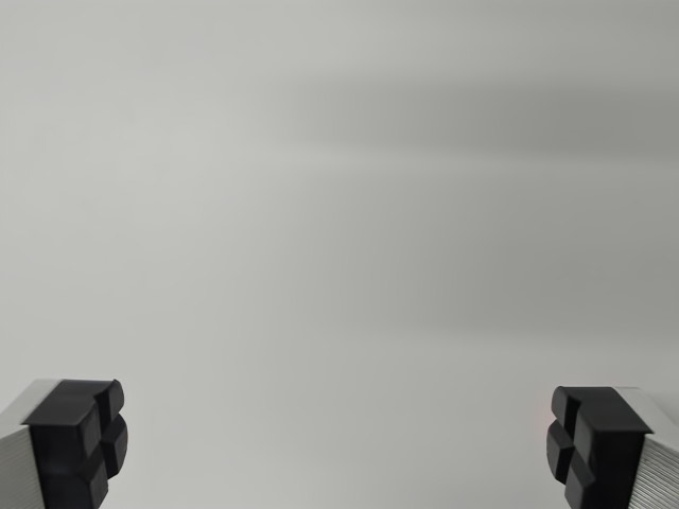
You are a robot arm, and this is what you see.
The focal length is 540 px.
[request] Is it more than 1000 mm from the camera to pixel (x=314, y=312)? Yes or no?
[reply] No
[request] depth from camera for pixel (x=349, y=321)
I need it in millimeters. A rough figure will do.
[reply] Measured from the camera, pixel (x=349, y=321) is 453 mm away.
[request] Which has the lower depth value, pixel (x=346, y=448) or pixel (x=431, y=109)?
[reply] Weighing pixel (x=346, y=448) against pixel (x=431, y=109) for camera distance, the nearer is pixel (x=431, y=109).
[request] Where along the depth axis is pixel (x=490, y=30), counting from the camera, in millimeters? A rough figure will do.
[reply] The camera sees pixel (x=490, y=30) at a depth of 392 mm.
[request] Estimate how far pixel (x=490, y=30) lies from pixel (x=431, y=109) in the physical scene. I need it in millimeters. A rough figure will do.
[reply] The distance from pixel (x=431, y=109) to pixel (x=490, y=30) is 69 mm.
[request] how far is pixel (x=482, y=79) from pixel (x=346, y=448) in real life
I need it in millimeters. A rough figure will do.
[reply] The 3D distance between pixel (x=346, y=448) and pixel (x=482, y=79) comes to 331 mm.
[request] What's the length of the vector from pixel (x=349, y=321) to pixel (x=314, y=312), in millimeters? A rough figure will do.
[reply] The straight-line distance between pixel (x=349, y=321) and pixel (x=314, y=312) is 31 mm.
